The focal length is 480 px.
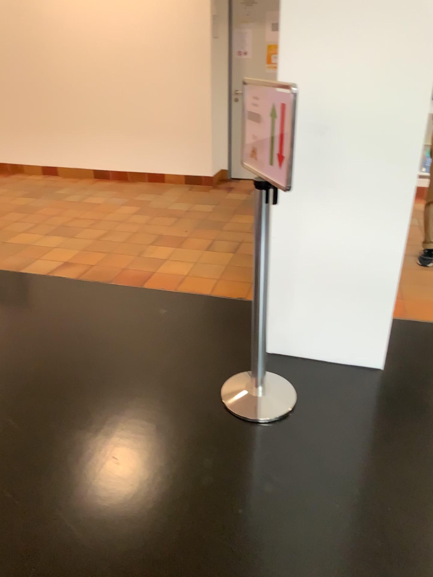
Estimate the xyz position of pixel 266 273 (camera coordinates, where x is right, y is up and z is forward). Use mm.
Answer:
(208, 39, 1969)

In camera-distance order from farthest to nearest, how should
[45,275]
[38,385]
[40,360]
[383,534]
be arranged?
1. [45,275]
2. [40,360]
3. [38,385]
4. [383,534]

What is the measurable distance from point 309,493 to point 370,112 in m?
1.50

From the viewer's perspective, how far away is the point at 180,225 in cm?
441

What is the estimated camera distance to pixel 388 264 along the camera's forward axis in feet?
7.15

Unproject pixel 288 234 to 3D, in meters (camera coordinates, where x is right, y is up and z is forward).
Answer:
(0.35, 0.23, 2.26)

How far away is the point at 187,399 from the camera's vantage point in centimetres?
225

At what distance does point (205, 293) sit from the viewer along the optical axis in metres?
3.21

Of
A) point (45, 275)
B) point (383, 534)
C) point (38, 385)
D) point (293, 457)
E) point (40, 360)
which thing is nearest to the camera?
point (383, 534)

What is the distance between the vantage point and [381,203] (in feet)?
6.82

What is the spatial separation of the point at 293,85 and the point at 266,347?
4.01 feet

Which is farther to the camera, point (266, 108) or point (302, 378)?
point (302, 378)

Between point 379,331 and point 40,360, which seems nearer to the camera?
point 379,331

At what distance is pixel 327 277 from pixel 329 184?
451 mm

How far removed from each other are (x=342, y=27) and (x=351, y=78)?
19 centimetres

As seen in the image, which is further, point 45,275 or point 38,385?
point 45,275

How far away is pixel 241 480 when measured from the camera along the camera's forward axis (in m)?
1.82

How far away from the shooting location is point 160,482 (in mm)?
1810

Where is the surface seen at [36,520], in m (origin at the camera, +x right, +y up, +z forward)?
(-0.63, -0.83, 1.66)

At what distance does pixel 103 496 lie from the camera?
1.75m

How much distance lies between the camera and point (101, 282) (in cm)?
339

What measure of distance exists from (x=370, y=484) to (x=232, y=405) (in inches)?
26.0

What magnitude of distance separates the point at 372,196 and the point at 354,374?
901 millimetres
